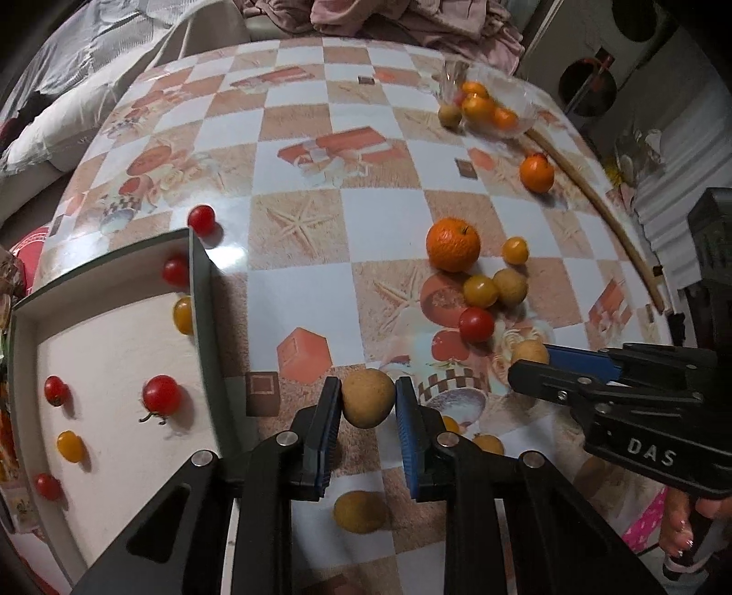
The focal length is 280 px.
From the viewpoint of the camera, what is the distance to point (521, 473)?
6.0 cm

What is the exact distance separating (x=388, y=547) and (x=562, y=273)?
10.03 inches

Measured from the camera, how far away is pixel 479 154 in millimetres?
238

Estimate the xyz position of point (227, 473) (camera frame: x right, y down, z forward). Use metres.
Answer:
(-0.041, 0.046, 0.065)

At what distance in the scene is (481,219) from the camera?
0.684 feet

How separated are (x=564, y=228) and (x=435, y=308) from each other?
0.189 metres

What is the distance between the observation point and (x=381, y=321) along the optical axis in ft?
0.553

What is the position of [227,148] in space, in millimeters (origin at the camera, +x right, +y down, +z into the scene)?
(-123, -142, 191)

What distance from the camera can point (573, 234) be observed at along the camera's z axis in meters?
0.232

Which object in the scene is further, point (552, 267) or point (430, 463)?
point (552, 267)

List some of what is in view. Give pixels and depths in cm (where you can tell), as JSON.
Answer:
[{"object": "brown longan", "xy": [367, 397], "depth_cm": 10.6}, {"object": "white box", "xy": [115, 348]}]

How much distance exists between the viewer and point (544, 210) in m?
0.232

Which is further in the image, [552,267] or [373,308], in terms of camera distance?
[552,267]

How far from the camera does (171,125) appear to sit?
0.194 metres

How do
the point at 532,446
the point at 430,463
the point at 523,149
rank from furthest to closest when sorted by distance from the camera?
the point at 523,149
the point at 532,446
the point at 430,463

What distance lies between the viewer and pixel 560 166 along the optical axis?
0.270 meters

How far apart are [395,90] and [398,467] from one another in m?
0.368

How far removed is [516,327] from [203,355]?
196mm
